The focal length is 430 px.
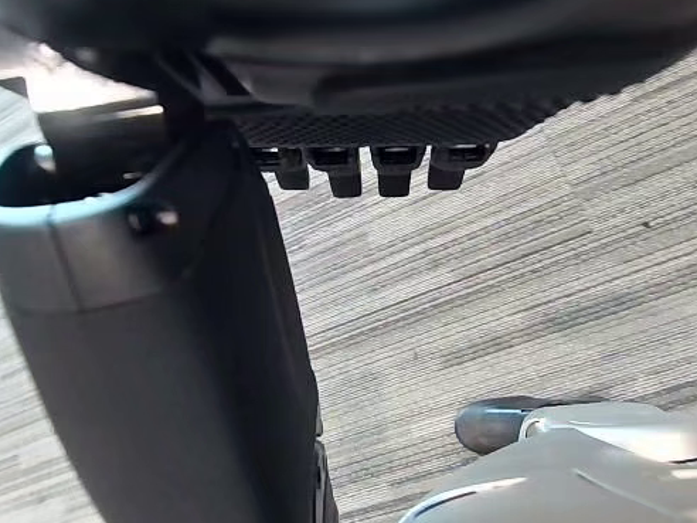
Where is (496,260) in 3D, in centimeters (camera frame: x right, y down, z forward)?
(18.8, -0.1, 54.3)

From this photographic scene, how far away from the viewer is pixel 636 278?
488 mm

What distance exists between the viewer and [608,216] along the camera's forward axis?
50.7cm

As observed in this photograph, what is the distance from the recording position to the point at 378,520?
54.8 centimetres

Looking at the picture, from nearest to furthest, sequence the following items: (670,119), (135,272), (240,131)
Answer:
1. (135,272)
2. (240,131)
3. (670,119)

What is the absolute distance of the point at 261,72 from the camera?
1.79 inches

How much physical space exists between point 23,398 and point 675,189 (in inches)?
44.37

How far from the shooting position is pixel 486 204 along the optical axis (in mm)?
559

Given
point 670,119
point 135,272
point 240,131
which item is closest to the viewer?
point 135,272

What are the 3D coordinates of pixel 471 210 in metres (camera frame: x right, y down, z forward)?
(0.162, -0.067, 0.565)

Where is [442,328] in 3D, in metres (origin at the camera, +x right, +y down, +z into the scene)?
(0.122, 0.087, 0.554)

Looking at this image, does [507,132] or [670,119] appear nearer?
[507,132]

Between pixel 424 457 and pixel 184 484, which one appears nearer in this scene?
pixel 184 484

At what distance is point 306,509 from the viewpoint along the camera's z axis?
64 mm

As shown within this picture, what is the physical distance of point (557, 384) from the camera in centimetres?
49.9

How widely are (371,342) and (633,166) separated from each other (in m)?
0.389

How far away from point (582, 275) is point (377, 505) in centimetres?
38.4

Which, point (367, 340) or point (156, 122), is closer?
point (156, 122)

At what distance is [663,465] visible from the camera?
17.3cm

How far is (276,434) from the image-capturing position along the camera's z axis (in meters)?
0.054

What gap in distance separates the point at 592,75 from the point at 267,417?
55 mm

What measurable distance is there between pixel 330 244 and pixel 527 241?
26.7 centimetres

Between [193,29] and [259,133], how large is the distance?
27 millimetres
